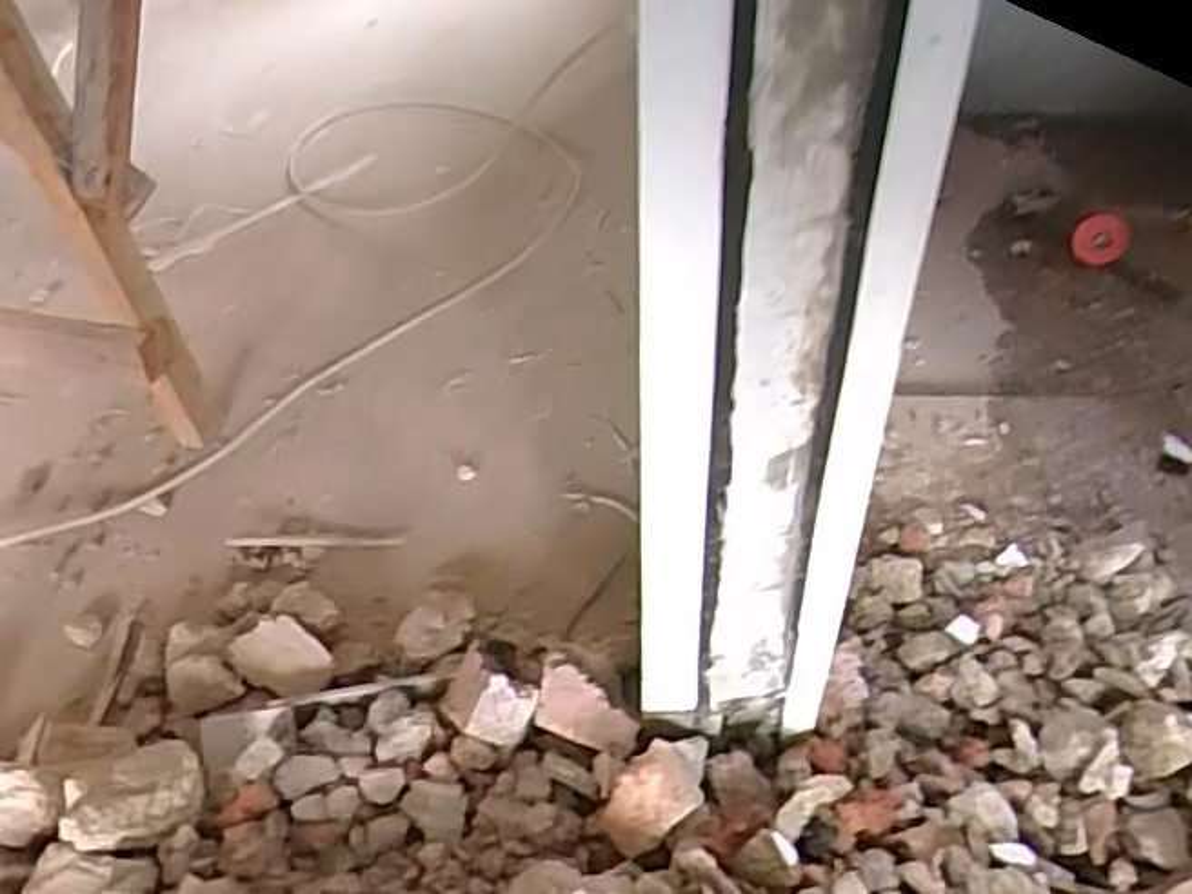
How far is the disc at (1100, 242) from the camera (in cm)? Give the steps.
Edges: (1069, 239), (1130, 239)
True size ≈ 9.3 cm
Size in the image = 1130 − 1069 = 61 px
Focal length ≈ 1030 px
Depth = focal length × true size ÷ size in the image = 1030 × 9.3 ÷ 61 = 157.0 cm
